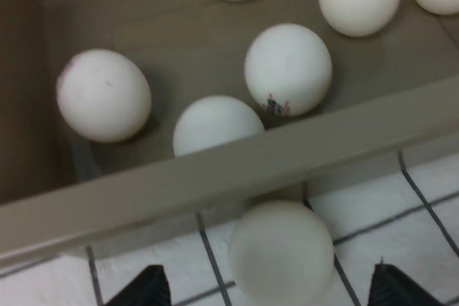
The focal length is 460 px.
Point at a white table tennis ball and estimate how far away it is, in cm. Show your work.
Location: (289, 59)
Endpoints: (288, 23), (288, 115)
Size in pixels = 115 - 23 = 92 px
Real size ~ 4.1 cm
Depth = focal length * real size / size in pixels = 460 * 4.1 / 92 = 20.5 cm
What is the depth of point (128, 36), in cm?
25.7
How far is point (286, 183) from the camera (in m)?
0.120
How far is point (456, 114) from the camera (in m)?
0.124
